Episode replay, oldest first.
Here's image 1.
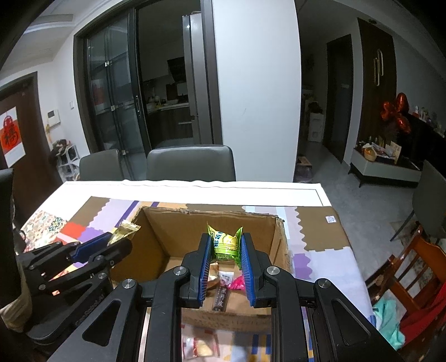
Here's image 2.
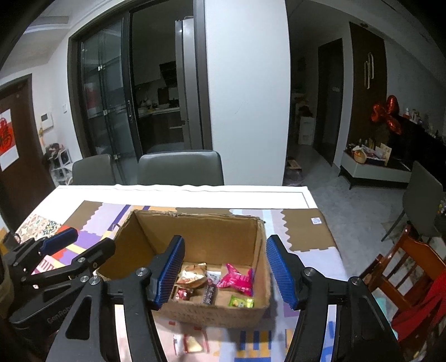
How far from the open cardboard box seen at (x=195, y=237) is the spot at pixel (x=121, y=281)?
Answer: roughly 9.2 inches
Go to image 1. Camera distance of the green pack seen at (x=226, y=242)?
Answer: roughly 4.6 inches
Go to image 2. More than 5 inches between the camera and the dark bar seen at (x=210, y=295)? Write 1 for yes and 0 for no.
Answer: 1
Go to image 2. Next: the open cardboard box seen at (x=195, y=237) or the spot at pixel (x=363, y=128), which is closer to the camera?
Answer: the open cardboard box seen at (x=195, y=237)
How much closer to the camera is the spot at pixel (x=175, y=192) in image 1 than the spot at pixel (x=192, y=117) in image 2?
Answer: 30.7 inches
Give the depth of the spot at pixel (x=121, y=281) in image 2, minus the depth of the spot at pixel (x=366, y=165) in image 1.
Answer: -56.8 inches
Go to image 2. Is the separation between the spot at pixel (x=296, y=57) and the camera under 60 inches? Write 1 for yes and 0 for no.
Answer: 0
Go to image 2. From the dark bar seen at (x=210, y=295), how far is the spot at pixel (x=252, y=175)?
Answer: roughly 48.8 inches
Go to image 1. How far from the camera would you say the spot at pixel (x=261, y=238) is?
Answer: roughly 10.6 inches
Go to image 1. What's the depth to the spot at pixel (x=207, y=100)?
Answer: roughly 47.4 inches
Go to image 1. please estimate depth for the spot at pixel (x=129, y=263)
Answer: roughly 8.9 inches
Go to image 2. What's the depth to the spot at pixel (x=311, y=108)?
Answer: roughly 113.4 inches
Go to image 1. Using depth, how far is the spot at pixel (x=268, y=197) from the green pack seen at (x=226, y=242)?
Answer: roughly 17.0 inches
